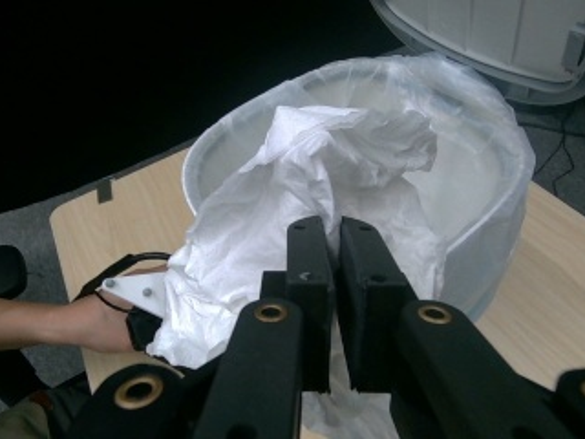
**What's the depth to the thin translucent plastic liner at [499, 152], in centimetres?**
26 centimetres.

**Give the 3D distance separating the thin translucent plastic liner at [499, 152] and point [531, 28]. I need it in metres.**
0.07 metres.

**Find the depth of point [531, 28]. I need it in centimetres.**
22 centimetres.

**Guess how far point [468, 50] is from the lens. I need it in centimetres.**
27 centimetres.

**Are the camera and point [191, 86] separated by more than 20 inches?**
Yes.

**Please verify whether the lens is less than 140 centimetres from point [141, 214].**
Yes.

